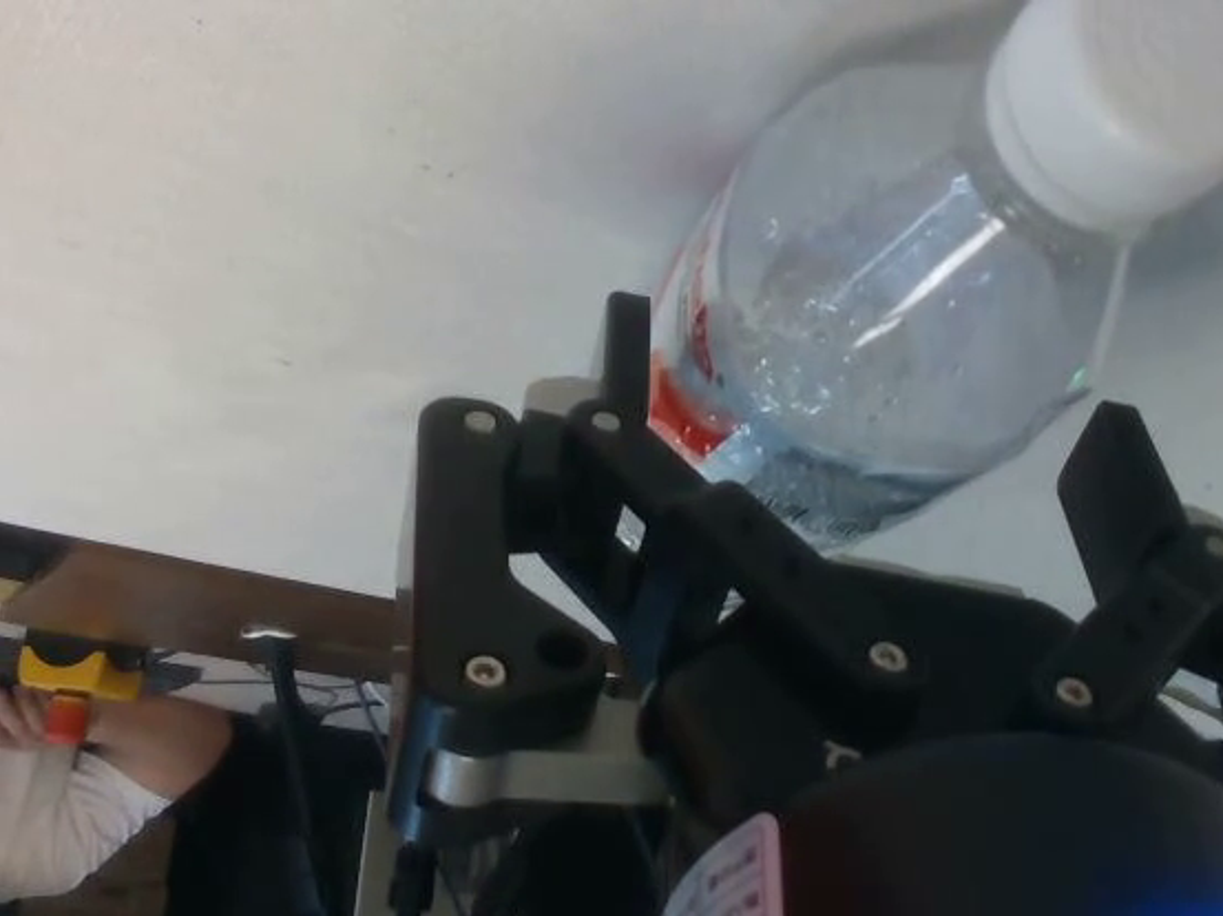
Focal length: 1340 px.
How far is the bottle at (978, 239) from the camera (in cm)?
20.4
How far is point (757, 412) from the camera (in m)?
0.217
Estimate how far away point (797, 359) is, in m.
0.207
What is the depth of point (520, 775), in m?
0.143
